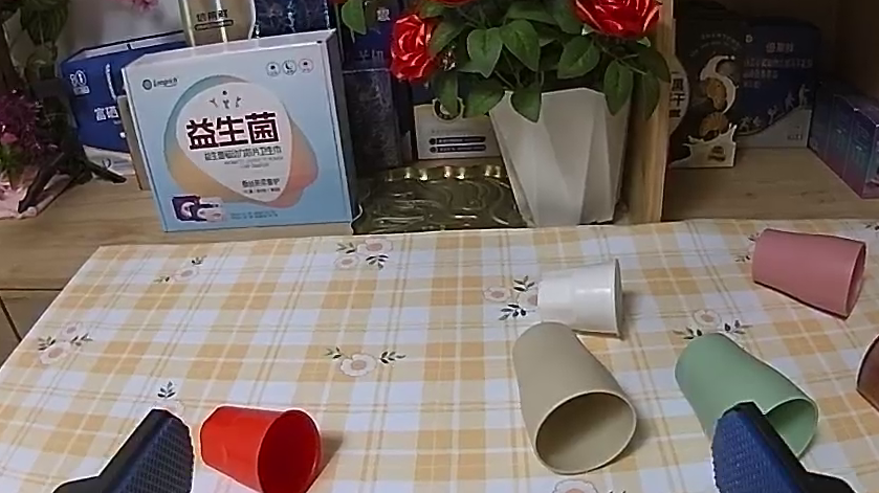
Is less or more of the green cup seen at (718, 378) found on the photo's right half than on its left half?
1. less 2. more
2.
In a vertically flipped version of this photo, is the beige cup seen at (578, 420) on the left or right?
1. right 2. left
1.
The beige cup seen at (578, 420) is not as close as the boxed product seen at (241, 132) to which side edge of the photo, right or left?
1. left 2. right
1.
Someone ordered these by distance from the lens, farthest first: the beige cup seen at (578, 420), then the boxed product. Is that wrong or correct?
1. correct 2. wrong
2.
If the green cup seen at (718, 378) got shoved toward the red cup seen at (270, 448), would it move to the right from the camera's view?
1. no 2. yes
1.
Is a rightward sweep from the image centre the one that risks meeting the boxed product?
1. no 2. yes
1.
